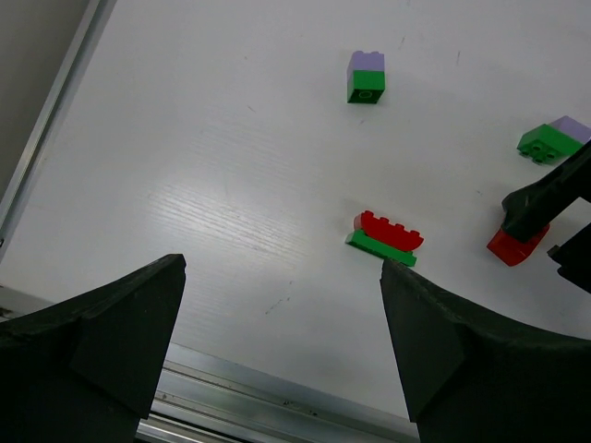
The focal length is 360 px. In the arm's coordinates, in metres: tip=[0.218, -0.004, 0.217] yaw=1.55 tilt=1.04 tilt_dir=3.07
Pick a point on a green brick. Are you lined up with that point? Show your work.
Green brick: at (357, 239)
Where the gripper would land if lowered vertically: (272, 274)
Error right in the image ≈ 0.076 m
Error up in the image ≈ 0.033 m
Image right, in the arm's axes = (cos(yaw), sin(yaw)) = (cos(1.55), sin(1.55)) = (0.021, 1.000)
Image up, in the arm's axes = (-sin(yaw), cos(yaw)) = (-1.000, 0.021)
Move = error right × image right + error up × image up = 0.076 × (0.021, 1.000) + 0.033 × (-1.000, 0.021) = (-0.031, 0.077) m
New position = tip + move = (0.218, -0.004) + (-0.031, 0.077) = (0.187, 0.073) m
Length of the move = √((-0.031)² + 0.077²) = 0.083 m
Lined up (within 0.02 m)? 0.083 ≥ 0.02, so no
